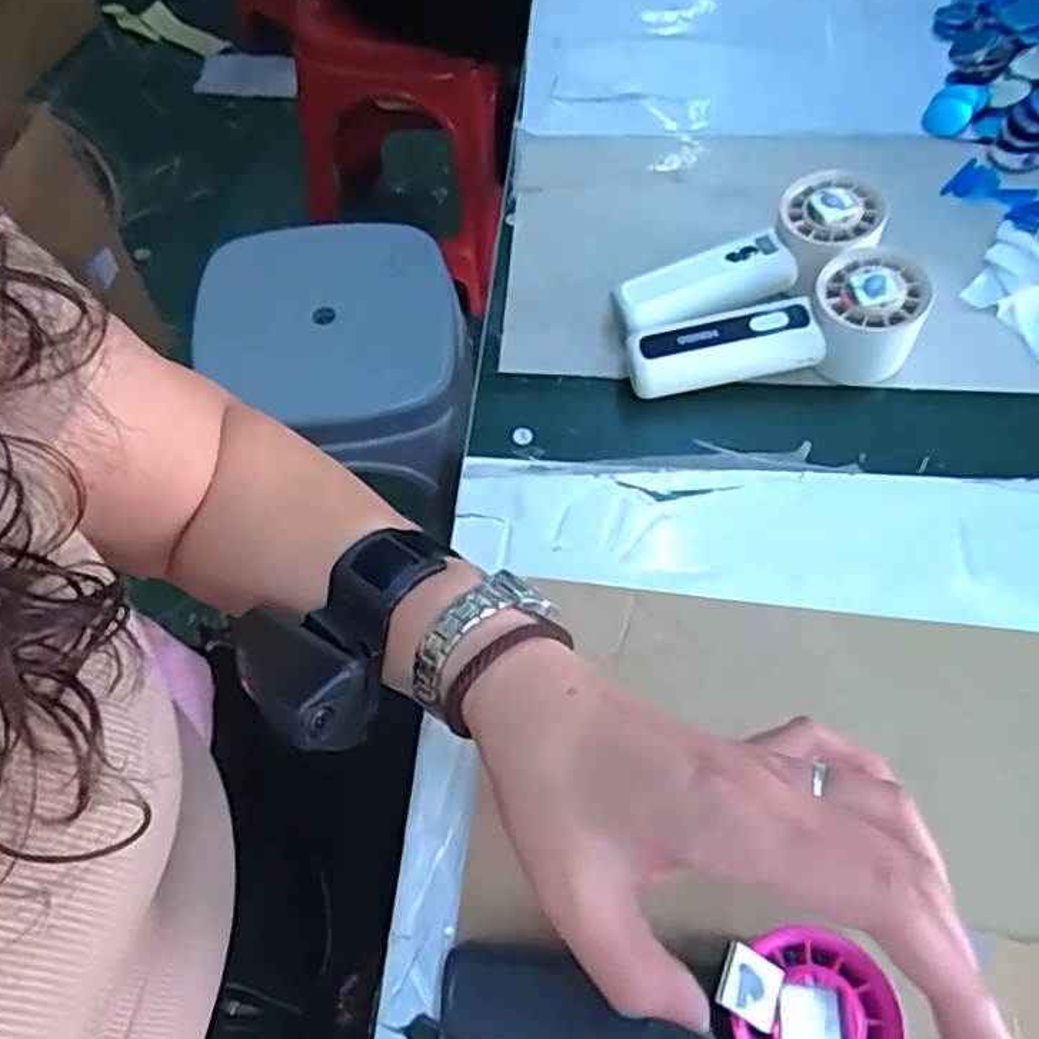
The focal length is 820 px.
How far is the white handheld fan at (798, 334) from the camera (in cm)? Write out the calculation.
Opposite edges: (629, 334), (928, 316)
Real size ≈ 16.5 cm
Size in the image = sqrt((928 - 629)^2 + (334 - 316)^2) = 300 px
Distance = focal length * real size / size in the image = 820 * 16.5 / 300 = 45.1 cm
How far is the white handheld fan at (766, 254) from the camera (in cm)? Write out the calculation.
Opposite edges: (625, 334), (873, 188)
Real size ≈ 16.5 cm
Size in the image = sqrt((873 - 625)^2 + (334 - 188)^2) = 288 px
Distance = focal length * real size / size in the image = 820 * 16.5 / 288 = 47.0 cm
